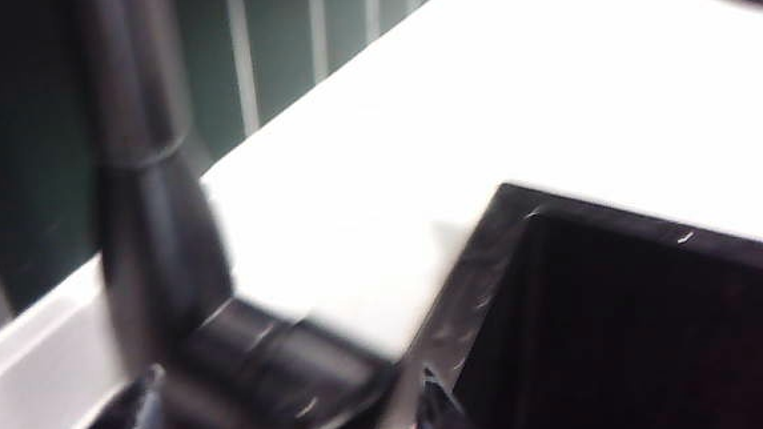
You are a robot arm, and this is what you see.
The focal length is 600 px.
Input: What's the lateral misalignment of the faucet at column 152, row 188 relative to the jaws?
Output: Looks like 1.7 inches left.
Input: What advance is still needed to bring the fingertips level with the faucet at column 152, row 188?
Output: About 2.8 inches.
